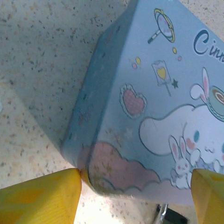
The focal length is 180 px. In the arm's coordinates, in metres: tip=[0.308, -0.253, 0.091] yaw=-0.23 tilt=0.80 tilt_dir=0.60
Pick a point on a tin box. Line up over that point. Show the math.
Tin box: at (179, 93)
Where the gripper would land: (129, 175)
Error right in the image ≈ 0.039 m
Error up in the image ≈ 0.049 m
Image right, in the arm's axes = (cos(yaw), sin(yaw)) = (cos(-0.23), sin(-0.23)) = (0.974, -0.228)
Image up, in the arm's axes = (-sin(yaw), cos(yaw)) = (0.228, 0.974)
Move = error right × image right + error up × image up = 0.039 × (0.974, -0.228) + 0.049 × (0.228, 0.974) = (0.049, 0.039) m
New position = tip + move = (0.308, -0.253) + (0.049, 0.039) = (0.357, -0.214) m
Length of the move = √(0.049² + 0.039²) = 0.063 m
Lined up before the move (within 0.02 m)? 0.063 ≥ 0.02, so no
